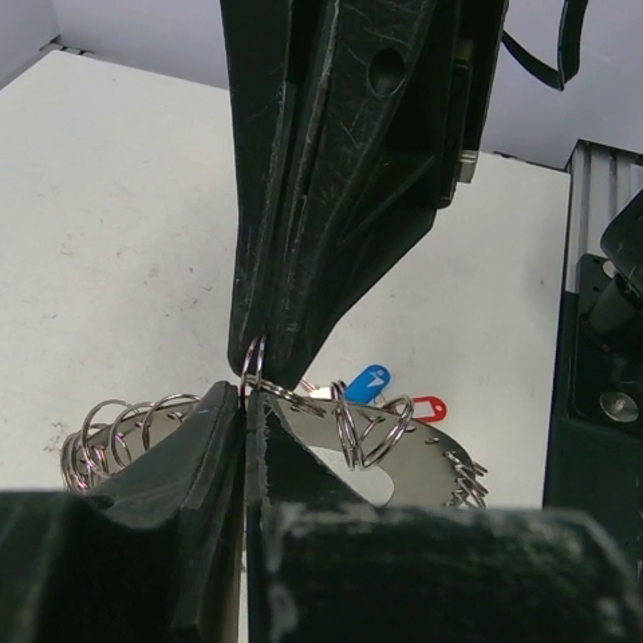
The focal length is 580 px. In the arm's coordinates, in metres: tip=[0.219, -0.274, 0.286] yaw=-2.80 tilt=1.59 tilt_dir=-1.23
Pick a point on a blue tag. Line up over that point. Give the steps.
Blue tag: pixel (373, 381)
Spot straight below the gripper: (237, 640)
Offset right in the image ≈ 0.103 m
Offset up in the image ≈ 0.192 m
Image right, in the arm's axes = (cos(yaw), sin(yaw)) = (cos(-2.80), sin(-2.80)) = (-0.942, -0.335)
Image up, in the arm's axes = (-sin(yaw), cos(yaw)) = (0.335, -0.942)
Move = offset right × image right + offset up × image up = 0.103 × (-0.942, -0.335) + 0.192 × (0.335, -0.942) = (-0.033, -0.215) m
Goal = tip + move = (0.219, -0.274) + (-0.033, -0.215) = (0.186, -0.489) m
Distance to move = √((-0.033)² + (-0.215)²) = 0.218 m
Lined up before moving (within 0.02 m)? 0.218 ≥ 0.02, so no
